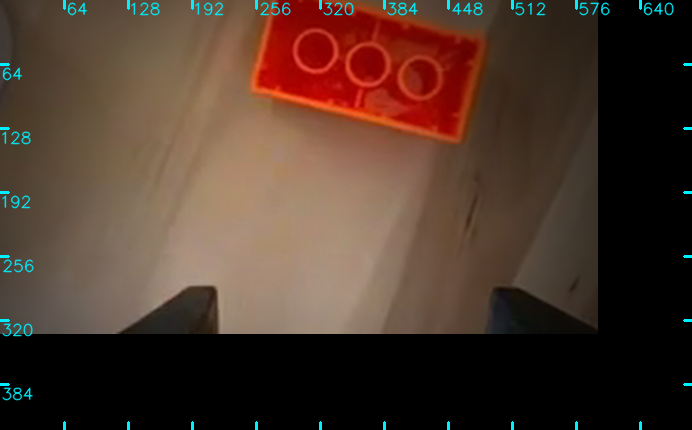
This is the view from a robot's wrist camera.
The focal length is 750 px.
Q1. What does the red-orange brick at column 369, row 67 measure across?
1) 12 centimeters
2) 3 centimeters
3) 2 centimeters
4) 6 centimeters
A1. 2

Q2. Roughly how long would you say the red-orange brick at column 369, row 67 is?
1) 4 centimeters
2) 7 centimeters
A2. 2

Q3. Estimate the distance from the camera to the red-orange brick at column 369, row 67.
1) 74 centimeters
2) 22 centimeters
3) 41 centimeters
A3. 2

